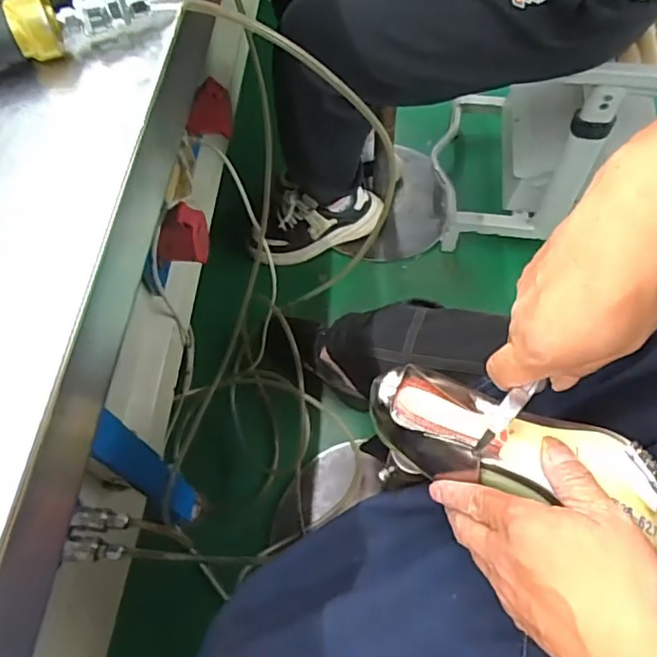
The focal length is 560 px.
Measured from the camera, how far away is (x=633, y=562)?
277 millimetres

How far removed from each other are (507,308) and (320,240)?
411 mm

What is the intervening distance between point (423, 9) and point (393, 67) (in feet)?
0.260

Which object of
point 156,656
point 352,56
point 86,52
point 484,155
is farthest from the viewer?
point 484,155

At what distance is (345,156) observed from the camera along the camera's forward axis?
0.898 metres

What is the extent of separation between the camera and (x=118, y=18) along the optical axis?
40.2 centimetres

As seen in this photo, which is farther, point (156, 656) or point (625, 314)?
point (156, 656)

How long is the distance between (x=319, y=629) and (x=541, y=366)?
0.810 ft

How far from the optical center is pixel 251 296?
37.81 inches

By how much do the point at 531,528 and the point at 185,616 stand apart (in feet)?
2.309

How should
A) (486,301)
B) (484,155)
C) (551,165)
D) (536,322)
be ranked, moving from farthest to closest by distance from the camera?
(484,155) > (486,301) > (551,165) > (536,322)

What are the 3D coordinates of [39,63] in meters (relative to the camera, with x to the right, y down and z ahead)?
(-0.205, -0.188, 0.398)

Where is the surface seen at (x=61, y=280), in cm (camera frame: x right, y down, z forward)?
(-16.1, -2.9, 34.0)

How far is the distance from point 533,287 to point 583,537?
0.135m

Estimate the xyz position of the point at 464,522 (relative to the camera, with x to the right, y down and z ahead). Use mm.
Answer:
(87, 124, 361)

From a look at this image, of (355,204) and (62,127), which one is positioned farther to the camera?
(355,204)

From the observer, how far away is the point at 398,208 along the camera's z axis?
1.250 metres

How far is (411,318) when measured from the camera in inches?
21.21

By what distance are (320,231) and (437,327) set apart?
667 millimetres

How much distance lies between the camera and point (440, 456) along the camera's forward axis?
0.382m

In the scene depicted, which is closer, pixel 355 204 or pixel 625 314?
pixel 625 314

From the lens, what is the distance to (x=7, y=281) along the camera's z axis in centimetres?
32.7

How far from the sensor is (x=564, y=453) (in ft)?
1.093
